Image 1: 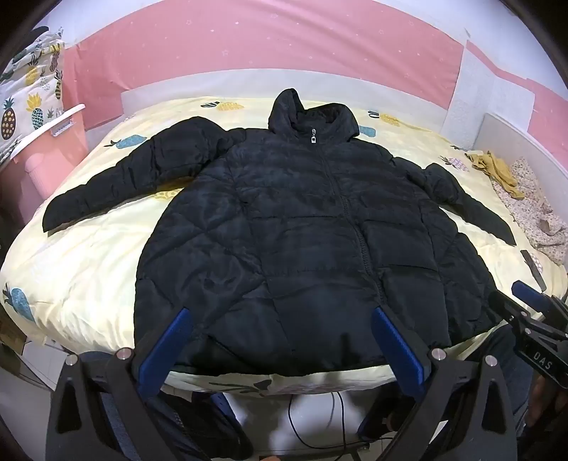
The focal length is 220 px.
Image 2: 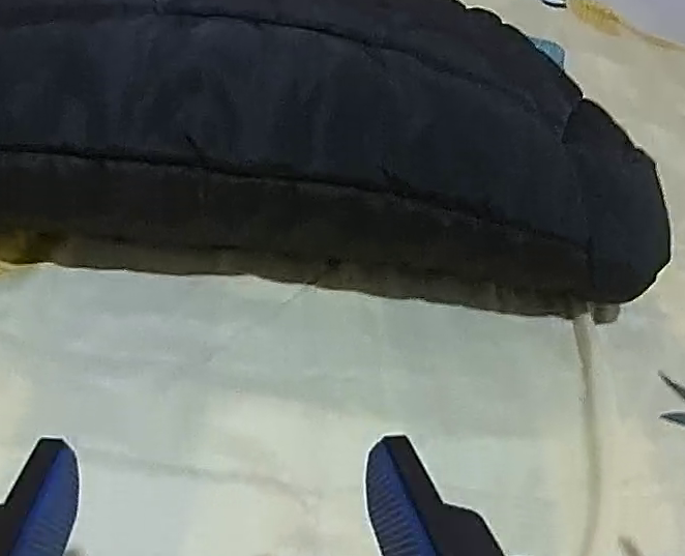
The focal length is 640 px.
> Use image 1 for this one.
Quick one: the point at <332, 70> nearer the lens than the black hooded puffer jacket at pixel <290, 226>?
no
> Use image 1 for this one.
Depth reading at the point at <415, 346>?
6.8 cm
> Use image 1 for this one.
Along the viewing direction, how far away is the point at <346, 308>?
18.9 cm
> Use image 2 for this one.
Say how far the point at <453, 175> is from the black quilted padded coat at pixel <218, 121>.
10.6 cm
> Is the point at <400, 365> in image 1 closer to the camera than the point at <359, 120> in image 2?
yes
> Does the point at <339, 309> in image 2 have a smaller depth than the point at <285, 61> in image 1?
yes
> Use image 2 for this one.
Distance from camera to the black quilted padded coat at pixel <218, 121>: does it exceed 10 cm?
yes
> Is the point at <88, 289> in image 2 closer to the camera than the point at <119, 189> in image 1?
yes
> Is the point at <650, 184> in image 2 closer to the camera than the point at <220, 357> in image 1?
no
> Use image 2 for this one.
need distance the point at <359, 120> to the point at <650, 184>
18.9 cm
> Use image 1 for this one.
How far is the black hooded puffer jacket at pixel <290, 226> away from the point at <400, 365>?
20.5 cm
